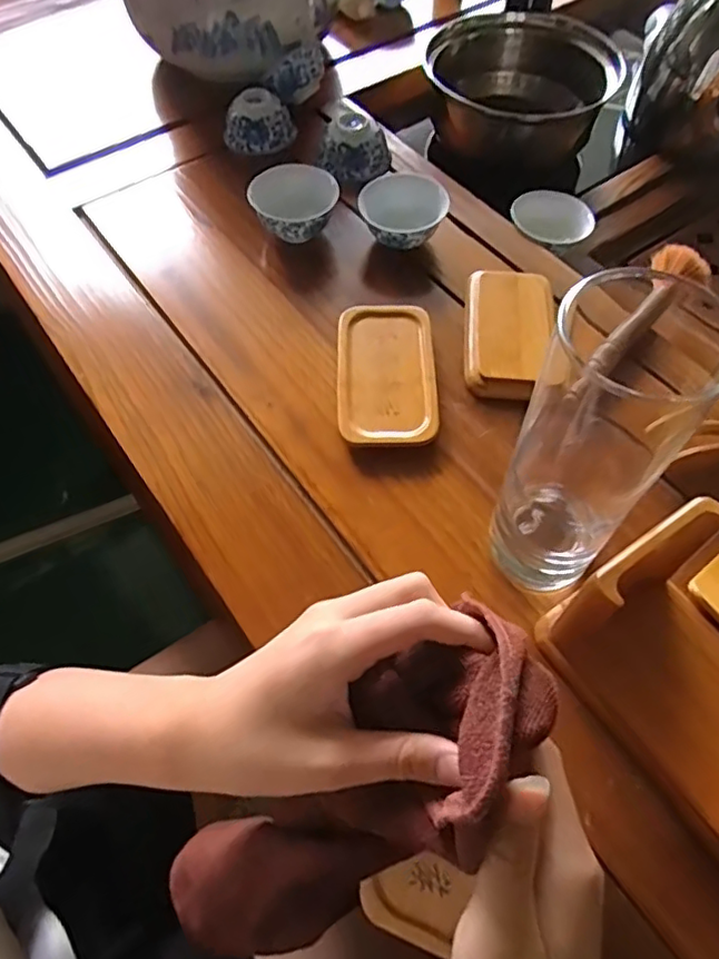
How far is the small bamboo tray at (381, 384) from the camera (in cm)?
39.4
